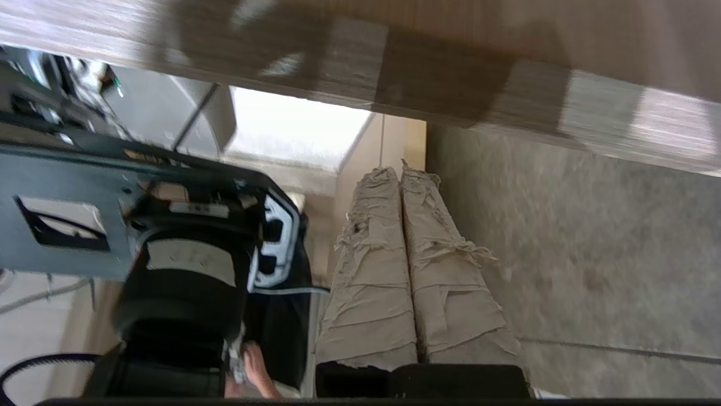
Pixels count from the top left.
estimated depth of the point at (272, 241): 31.0 centimetres
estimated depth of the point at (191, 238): 26.7 centimetres
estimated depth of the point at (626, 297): 37.5 centimetres
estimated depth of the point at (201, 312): 23.6 centimetres
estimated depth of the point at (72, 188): 26.5 centimetres
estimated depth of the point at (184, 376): 21.9 centimetres
